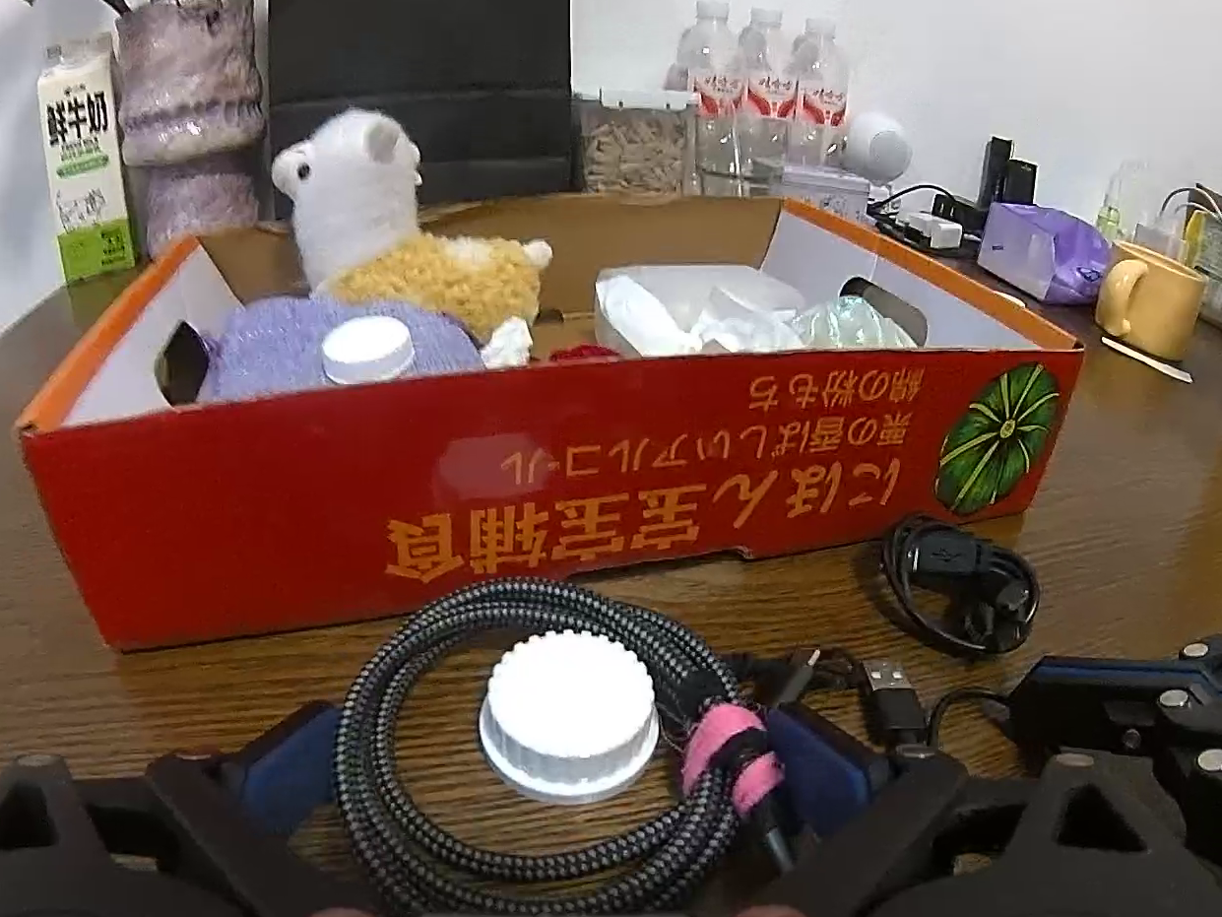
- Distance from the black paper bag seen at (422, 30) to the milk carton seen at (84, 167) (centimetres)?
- ~32.6cm
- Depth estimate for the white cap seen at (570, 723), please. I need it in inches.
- ~6.1in
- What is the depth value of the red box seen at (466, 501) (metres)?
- ~0.180m
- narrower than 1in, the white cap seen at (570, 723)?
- No
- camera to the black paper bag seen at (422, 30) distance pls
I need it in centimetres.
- ~49.6cm
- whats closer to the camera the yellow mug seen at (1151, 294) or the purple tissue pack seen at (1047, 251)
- The yellow mug
